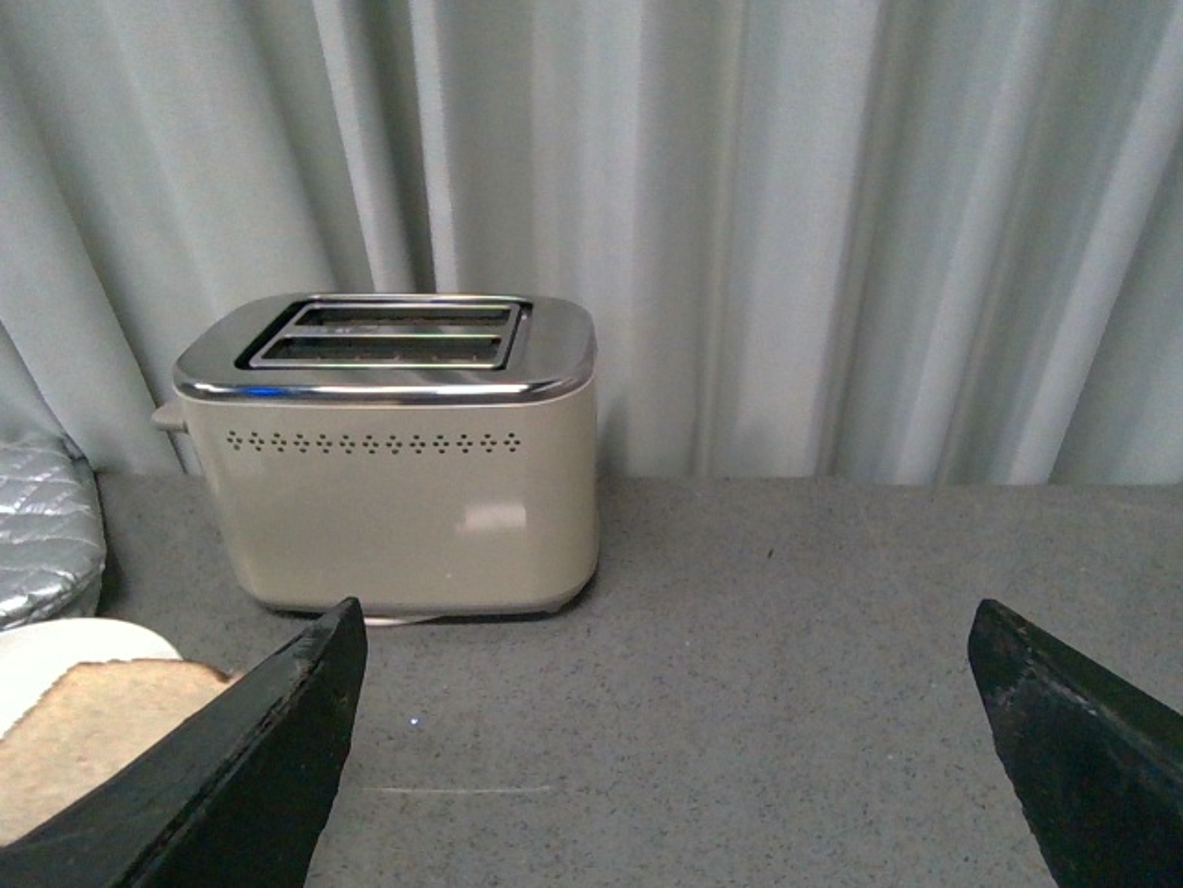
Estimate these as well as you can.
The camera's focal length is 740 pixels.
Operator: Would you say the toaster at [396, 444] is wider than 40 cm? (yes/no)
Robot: no
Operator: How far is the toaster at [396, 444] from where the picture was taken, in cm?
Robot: ~42 cm
